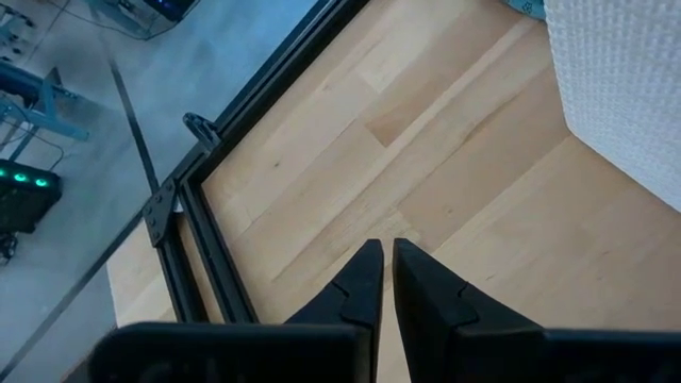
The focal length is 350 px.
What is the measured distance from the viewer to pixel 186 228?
39.8cm

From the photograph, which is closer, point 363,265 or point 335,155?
point 363,265

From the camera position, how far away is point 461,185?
25.8 centimetres

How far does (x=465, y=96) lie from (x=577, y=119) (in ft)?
0.297

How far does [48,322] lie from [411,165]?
312.2 cm

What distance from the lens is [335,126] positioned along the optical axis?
0.334 metres

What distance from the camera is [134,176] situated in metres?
2.310

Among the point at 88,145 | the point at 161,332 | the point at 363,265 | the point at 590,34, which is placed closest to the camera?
the point at 161,332

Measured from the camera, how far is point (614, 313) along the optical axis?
0.635ft

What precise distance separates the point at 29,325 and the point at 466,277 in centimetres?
340.7

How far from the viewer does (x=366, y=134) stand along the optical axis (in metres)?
0.313

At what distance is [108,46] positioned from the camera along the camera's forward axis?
10.212 ft

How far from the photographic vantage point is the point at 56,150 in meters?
2.999

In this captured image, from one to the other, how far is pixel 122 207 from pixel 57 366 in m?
1.076

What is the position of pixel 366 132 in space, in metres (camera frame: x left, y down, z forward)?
(-0.021, -0.057, 0.314)

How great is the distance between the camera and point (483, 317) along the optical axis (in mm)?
60

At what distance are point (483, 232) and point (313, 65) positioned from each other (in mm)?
251

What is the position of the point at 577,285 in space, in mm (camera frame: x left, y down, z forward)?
(-141, 55, 206)

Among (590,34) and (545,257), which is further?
(545,257)

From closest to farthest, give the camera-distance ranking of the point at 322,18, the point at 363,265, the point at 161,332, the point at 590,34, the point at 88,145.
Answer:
the point at 161,332 → the point at 363,265 → the point at 590,34 → the point at 322,18 → the point at 88,145

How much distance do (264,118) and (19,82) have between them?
370.3 centimetres

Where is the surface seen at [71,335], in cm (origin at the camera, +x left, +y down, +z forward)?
(175.4, 90.7, 219.6)

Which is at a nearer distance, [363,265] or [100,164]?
[363,265]
